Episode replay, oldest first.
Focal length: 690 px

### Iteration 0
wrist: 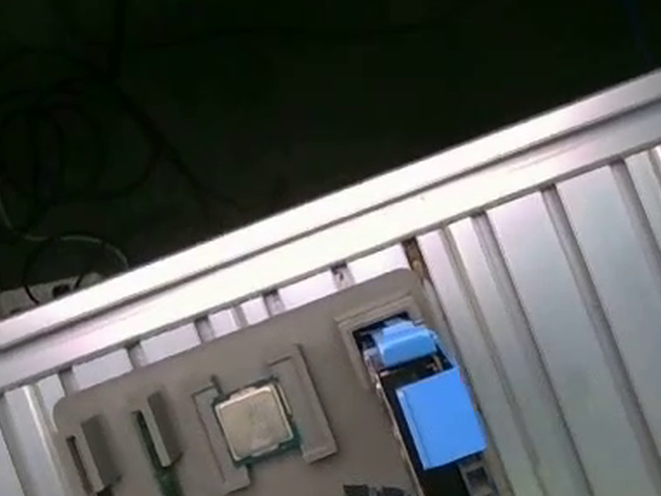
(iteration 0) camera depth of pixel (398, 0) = 1225 mm

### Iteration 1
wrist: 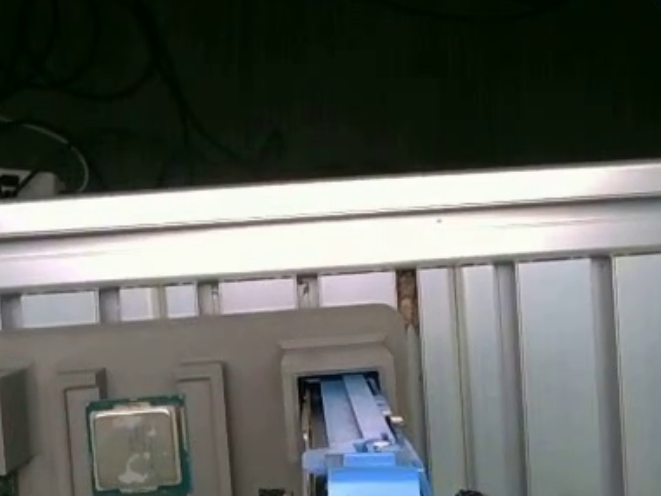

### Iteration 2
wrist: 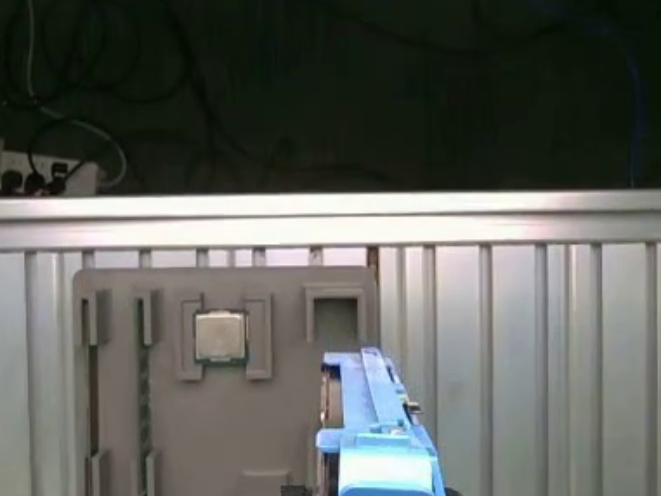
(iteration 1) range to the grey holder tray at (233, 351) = 267 mm

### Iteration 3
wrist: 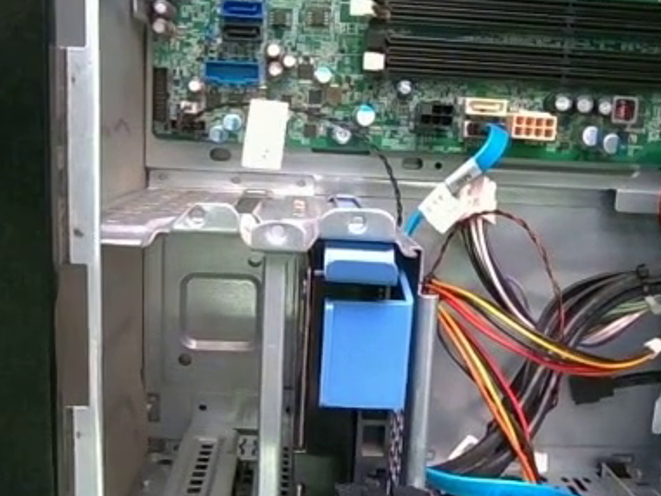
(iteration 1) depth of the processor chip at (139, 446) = 255 mm

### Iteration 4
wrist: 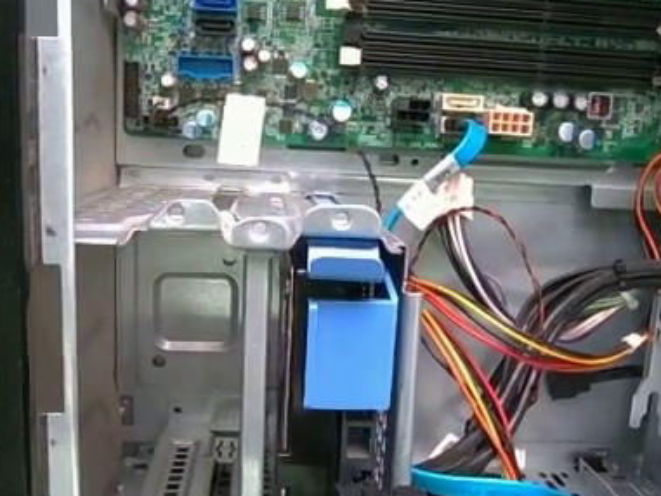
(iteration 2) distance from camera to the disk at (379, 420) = 157 mm
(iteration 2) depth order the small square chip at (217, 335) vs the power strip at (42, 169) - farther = the power strip
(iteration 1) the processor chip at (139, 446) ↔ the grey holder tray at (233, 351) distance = 49 mm
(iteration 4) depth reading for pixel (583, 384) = 334 mm
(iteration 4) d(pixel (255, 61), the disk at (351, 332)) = 156 mm
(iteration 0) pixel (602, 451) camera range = 362 mm
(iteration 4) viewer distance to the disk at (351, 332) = 159 mm
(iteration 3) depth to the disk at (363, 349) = 164 mm
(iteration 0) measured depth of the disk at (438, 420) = 207 mm
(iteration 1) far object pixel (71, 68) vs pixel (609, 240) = pixel (71, 68)
